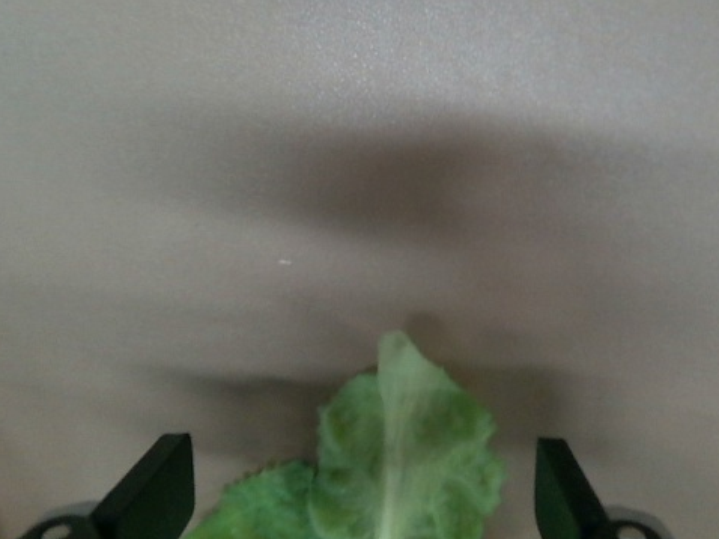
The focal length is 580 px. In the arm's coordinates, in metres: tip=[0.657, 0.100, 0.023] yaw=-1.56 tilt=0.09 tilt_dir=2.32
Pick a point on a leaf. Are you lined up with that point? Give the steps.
Leaf: pixel (399, 502)
Spot straight below the gripper: (377, 420)
Error right in the image ≈ 0.007 m
Error up in the image ≈ -0.027 m
Image right, in the arm's axes = (cos(yaw), sin(yaw)) = (cos(-1.56), sin(-1.56)) = (0.011, -1.000)
Image up, in the arm's axes = (-sin(yaw), cos(yaw)) = (1.000, 0.011)
Move = error right × image right + error up × image up = 0.007 × (0.011, -1.000) + (-0.027) × (1.000, 0.011) = (-0.027, -0.007) m
Goal = tip + move = (0.657, 0.100) + (-0.027, -0.007) = (0.630, 0.093) m
Length of the move = √((-0.027)² + (-0.007)²) = 0.028 m
Lined up (within 0.02 m)? 0.028 ≥ 0.02, so no
